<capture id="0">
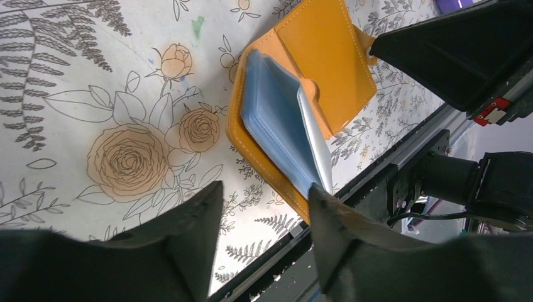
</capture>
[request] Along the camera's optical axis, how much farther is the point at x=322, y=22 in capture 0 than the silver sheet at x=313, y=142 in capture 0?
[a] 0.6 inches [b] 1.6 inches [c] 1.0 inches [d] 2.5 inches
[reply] [b] 1.6 inches
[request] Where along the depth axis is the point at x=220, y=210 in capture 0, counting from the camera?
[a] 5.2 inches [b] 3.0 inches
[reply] [a] 5.2 inches
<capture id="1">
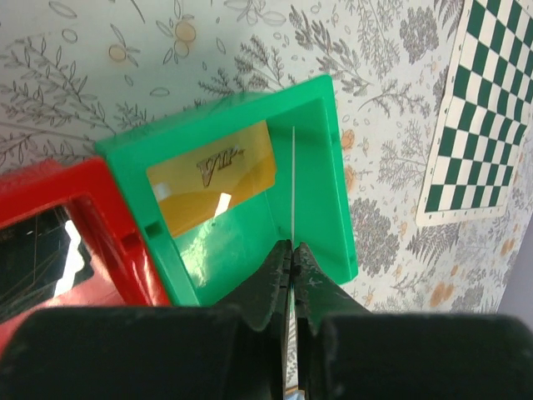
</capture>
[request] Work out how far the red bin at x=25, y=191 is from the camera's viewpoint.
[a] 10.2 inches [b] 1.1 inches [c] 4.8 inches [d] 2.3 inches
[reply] [c] 4.8 inches
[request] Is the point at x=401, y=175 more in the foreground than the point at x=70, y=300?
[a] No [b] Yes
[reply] [a] No
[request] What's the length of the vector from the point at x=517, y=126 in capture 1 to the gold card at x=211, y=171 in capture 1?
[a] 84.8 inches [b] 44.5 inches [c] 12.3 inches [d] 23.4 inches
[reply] [d] 23.4 inches
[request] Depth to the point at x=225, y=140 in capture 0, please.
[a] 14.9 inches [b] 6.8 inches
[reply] [b] 6.8 inches
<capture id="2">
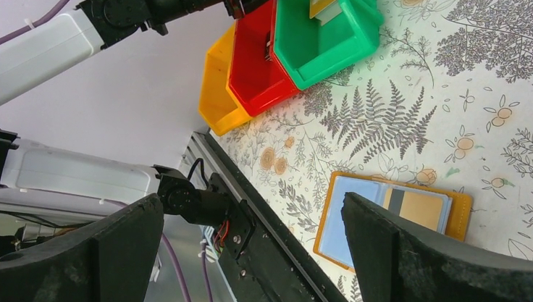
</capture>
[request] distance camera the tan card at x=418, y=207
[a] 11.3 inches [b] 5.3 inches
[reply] [a] 11.3 inches
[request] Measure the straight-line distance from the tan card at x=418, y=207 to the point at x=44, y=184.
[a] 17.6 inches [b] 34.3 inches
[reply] [a] 17.6 inches
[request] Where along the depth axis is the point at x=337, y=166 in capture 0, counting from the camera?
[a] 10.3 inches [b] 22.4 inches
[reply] [a] 10.3 inches
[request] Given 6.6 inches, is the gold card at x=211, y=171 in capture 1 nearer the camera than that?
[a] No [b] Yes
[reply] [a] No
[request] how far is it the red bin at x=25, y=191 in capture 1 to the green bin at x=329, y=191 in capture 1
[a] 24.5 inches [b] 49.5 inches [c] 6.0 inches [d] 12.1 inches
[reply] [c] 6.0 inches
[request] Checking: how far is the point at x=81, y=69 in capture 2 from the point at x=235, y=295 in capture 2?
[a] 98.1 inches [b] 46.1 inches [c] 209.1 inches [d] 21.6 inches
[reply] [d] 21.6 inches
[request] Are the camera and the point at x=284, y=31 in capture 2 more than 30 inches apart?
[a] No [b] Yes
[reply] [a] No
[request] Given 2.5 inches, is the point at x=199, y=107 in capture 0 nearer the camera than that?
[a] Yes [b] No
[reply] [b] No
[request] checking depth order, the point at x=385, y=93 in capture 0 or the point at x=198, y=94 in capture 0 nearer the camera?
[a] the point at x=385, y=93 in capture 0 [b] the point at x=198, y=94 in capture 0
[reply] [b] the point at x=198, y=94 in capture 0
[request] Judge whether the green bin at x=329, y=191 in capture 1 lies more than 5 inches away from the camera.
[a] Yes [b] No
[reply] [a] Yes
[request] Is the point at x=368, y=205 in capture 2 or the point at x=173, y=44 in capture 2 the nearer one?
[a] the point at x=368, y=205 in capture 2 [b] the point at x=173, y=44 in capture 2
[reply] [a] the point at x=368, y=205 in capture 2
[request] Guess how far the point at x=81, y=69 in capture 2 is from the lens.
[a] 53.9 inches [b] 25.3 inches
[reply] [b] 25.3 inches
